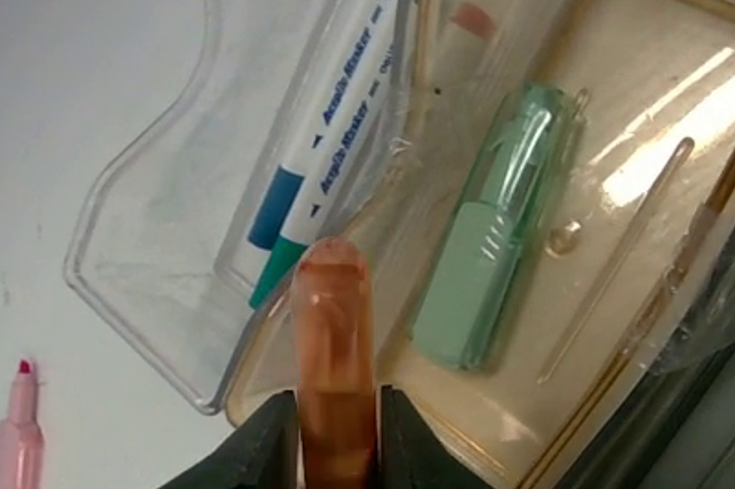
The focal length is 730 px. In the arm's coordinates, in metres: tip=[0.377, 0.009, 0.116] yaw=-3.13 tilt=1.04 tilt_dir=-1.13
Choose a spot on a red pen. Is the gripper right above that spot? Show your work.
Red pen: pixel (19, 451)
Where the gripper would land: (513, 382)
Gap right in the image ≈ -0.251 m
Gap up in the image ≈ -0.040 m
Image right, in the arm's axes = (cos(yaw), sin(yaw)) = (cos(-3.13), sin(-3.13)) = (-1.000, -0.012)
Image up, in the arm's axes = (-sin(yaw), cos(yaw)) = (0.012, -1.000)
Move = gap right × image right + gap up × image up = -0.251 × (-1.000, -0.012) + (-0.040) × (0.012, -1.000) = (0.251, 0.043) m
Target = tip + move = (0.377, 0.009) + (0.251, 0.043) = (0.628, 0.052) m
Distance to move = √(0.251² + 0.043²) = 0.255 m
Lined up (within 0.02 m)? 0.255 ≥ 0.02, so no
